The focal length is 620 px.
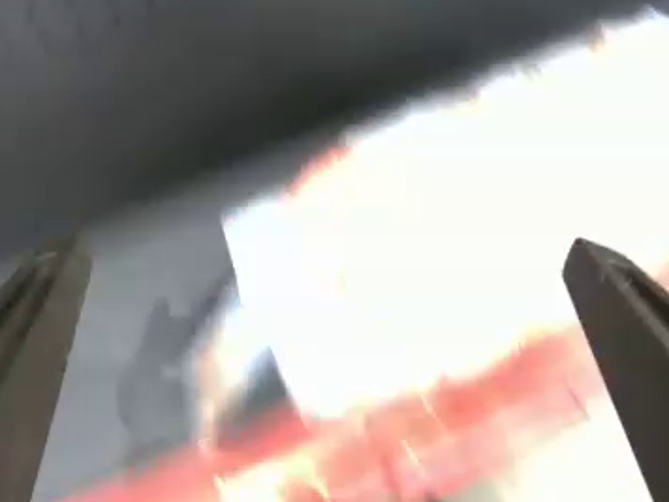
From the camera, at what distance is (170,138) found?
1.269 ft

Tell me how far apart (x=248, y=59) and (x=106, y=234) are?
0.503 ft

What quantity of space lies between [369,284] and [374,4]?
0.275 meters

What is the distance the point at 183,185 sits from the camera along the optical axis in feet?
1.219

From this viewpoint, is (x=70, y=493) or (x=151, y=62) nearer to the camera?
(x=70, y=493)

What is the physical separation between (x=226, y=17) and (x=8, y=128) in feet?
0.544

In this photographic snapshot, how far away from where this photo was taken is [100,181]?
1.221ft

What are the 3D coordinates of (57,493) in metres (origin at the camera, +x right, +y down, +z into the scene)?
(-0.138, 0.121, 0.289)

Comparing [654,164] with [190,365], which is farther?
[190,365]

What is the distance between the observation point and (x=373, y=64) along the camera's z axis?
1.353 ft

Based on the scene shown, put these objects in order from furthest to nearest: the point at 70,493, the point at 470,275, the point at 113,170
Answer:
the point at 113,170 → the point at 70,493 → the point at 470,275

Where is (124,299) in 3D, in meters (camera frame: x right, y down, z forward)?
(-0.119, 0.028, 0.337)

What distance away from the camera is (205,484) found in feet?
0.965

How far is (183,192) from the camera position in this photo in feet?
1.210

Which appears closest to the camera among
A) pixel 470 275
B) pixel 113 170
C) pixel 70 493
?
pixel 470 275

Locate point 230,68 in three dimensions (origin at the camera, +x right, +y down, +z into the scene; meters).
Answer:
(-0.070, -0.120, 0.412)

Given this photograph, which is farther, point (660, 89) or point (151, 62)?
point (151, 62)

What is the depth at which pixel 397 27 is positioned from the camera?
42.5cm

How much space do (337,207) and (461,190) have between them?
0.159ft

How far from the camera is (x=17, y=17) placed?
15.40 inches

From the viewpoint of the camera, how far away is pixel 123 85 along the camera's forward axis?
406 mm

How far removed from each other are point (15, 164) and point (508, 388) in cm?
32.5
